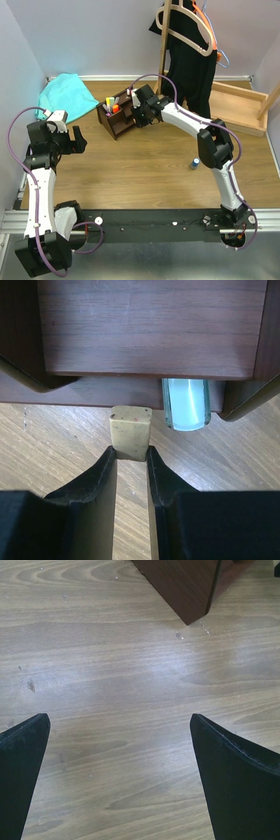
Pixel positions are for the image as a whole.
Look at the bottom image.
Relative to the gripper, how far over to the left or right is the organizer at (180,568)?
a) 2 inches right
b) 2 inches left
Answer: a)
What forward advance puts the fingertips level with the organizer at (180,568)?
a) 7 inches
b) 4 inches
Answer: a)
